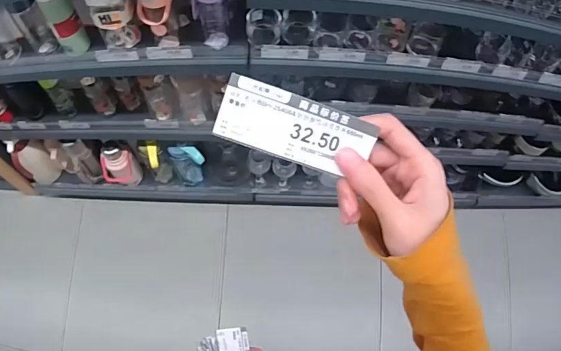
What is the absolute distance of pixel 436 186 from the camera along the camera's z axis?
26.5cm

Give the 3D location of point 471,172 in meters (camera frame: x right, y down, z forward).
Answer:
(0.730, -0.010, 1.480)

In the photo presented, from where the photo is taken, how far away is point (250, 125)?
0.843 ft

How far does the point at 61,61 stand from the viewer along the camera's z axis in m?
0.886

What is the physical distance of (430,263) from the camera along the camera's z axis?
0.268 m

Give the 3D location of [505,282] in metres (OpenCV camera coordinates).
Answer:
(1.242, 0.563, 1.993)

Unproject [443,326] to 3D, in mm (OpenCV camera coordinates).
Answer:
(139, 121, 314)

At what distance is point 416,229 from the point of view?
26.0 cm

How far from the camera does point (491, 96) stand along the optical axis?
1.049 meters

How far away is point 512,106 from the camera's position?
110.2 centimetres

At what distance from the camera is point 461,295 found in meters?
0.284

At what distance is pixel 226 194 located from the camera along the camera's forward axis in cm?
158.9
